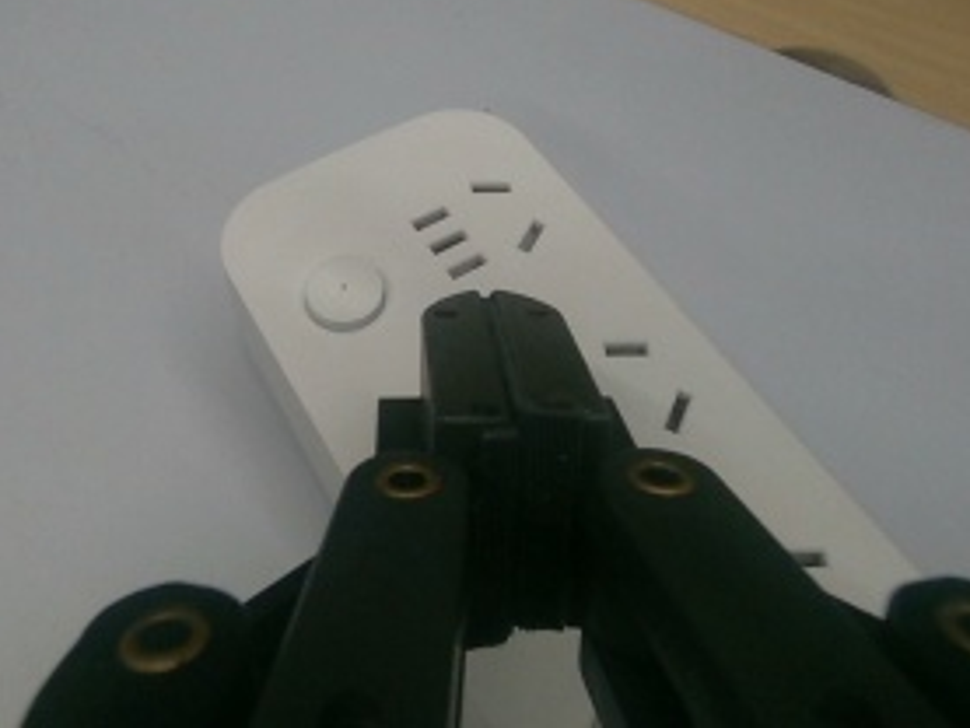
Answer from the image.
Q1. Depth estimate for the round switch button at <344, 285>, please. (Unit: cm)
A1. About 14 centimetres.

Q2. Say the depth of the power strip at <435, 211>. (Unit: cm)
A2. 15 centimetres or so.

